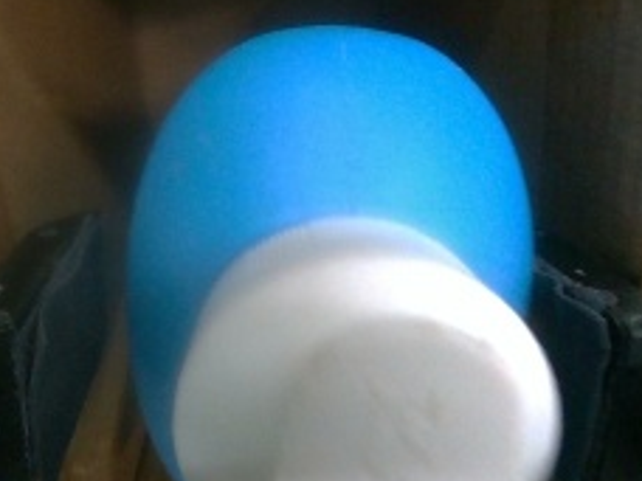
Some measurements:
Quick one: depth of the point at (4, 451), in cm? Tell me briefly.
Answer:
Looks like 6.6 cm.
Which one is closer up, the point at (15, 142) or the point at (29, 420)? Tell me briefly.
Answer:
The point at (29, 420), it seems.
Depth reading at the point at (632, 324), in cm? Tell me briefly.
Answer:
The depth is 7.3 cm.
Is the point at (184, 52) nearer the camera than the point at (544, 43), or is it the reverse? Tell me briefly.
Answer:
The point at (544, 43) is nearer.
